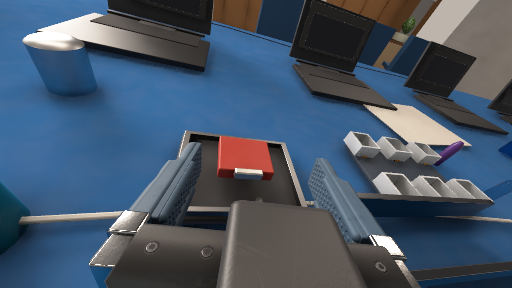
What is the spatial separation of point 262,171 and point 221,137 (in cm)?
6.9

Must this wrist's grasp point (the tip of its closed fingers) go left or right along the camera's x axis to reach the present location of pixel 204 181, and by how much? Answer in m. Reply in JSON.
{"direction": "left", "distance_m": 0.062}

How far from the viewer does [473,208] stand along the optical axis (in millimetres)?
276

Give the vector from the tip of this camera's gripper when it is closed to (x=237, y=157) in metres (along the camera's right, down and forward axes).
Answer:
(-0.022, -0.002, 0.049)

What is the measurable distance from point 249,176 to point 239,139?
2.32 inches

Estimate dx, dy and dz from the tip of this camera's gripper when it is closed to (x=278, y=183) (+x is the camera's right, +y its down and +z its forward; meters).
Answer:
(0.028, 0.035, 0.084)

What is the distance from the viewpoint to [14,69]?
0.943 ft

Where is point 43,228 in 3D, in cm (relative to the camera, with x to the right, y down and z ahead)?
(-17.9, 7.1, 15.4)

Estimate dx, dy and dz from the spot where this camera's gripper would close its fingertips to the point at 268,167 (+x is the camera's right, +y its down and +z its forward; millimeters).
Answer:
(13, 9, 51)

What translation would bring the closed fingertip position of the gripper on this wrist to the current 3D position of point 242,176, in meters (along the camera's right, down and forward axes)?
(-0.015, 0.016, 0.030)

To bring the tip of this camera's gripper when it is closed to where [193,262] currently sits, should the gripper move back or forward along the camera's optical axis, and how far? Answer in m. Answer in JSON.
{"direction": "back", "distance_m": 0.100}

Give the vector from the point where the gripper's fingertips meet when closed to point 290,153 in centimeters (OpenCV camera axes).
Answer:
(5.8, -0.1, 15.7)

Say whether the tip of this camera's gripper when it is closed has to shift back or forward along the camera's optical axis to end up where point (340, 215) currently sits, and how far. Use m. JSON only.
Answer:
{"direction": "back", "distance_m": 0.054}

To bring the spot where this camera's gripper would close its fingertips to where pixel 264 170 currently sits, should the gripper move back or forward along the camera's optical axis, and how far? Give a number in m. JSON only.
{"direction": "forward", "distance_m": 0.046}

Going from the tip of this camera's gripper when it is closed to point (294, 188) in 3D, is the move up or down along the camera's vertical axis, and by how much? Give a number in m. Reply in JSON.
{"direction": "down", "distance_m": 0.039}

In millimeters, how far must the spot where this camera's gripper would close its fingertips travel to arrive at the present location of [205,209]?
73

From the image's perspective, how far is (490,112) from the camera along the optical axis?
1111mm

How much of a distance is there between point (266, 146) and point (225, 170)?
2.66 inches

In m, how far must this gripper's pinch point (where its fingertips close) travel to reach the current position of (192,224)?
0.098

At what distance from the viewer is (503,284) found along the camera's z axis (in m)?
0.233
